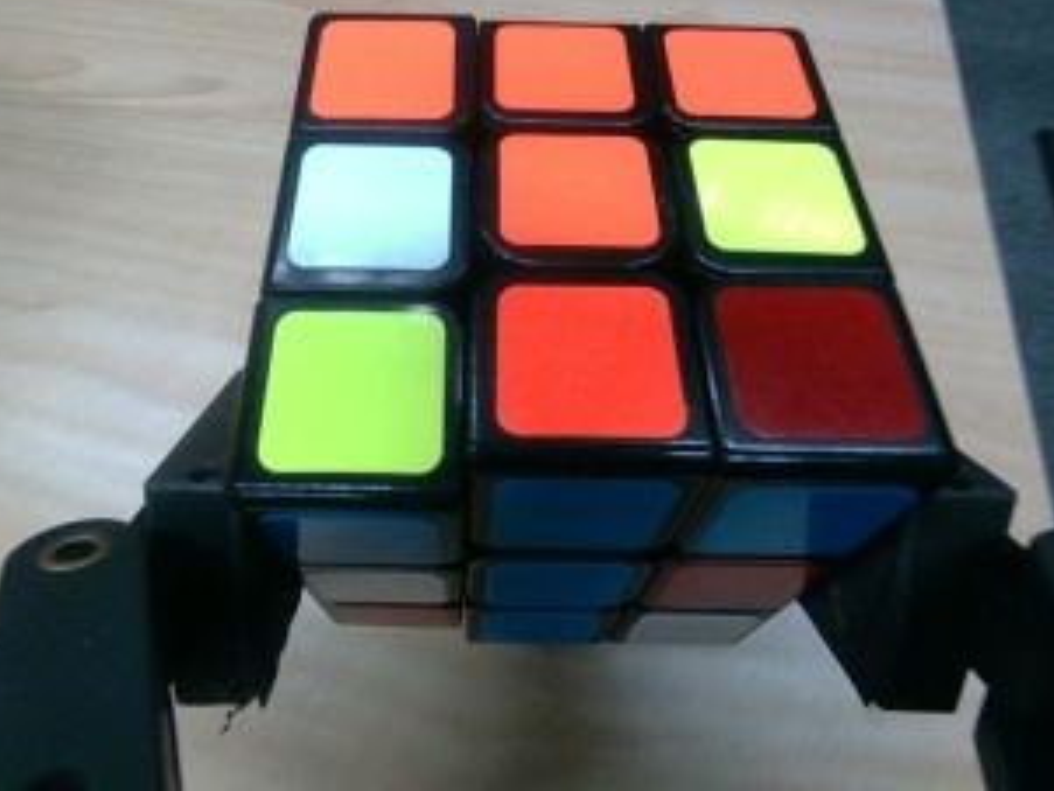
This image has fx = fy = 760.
For the multicoloured puzzle cube, is its width over 10 centimetres?
[A] No
[B] Yes
A
Range to the multicoloured puzzle cube?
[A] 6 centimetres
[B] 4 centimetres
A
